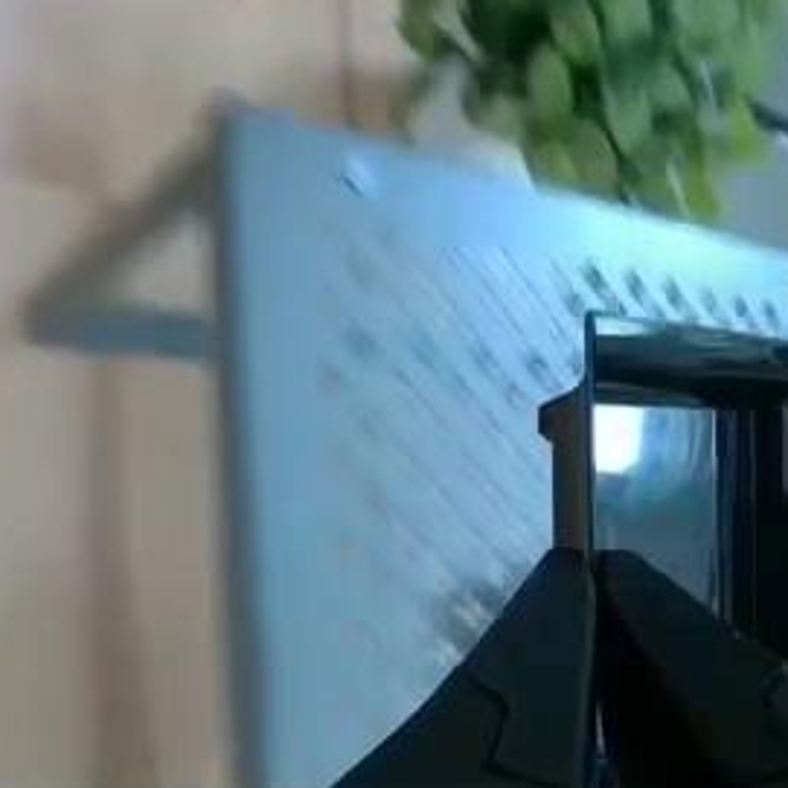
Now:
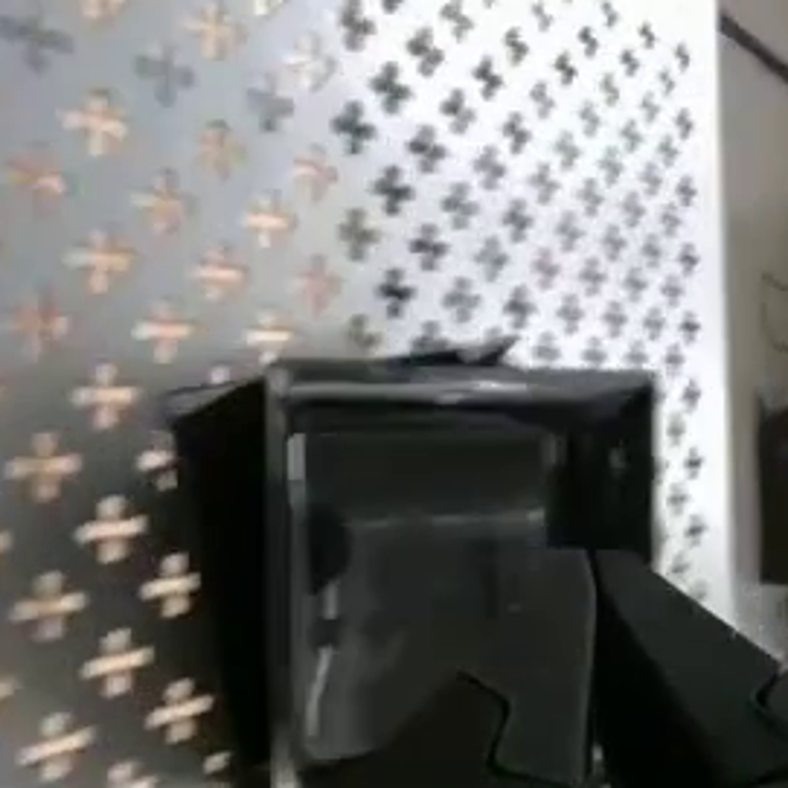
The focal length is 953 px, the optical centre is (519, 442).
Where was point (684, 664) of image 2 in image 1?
on the gripper
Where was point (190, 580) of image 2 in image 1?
hidden
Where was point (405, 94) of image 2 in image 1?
hidden
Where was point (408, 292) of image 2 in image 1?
hidden
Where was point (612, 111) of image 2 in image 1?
hidden
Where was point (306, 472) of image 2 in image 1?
hidden
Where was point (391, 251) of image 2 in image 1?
hidden
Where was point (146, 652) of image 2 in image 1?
hidden
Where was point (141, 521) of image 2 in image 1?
hidden
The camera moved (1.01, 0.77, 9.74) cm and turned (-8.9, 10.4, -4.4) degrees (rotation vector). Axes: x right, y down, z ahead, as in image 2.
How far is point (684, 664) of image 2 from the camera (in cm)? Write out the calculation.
Match in image 1: it moves with the camera, so can't triangulate
Estimated depth: about 7.7 cm
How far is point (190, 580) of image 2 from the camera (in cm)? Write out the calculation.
Match in image 1: hidden, so can't triangulate
Estimated depth: about 12.1 cm
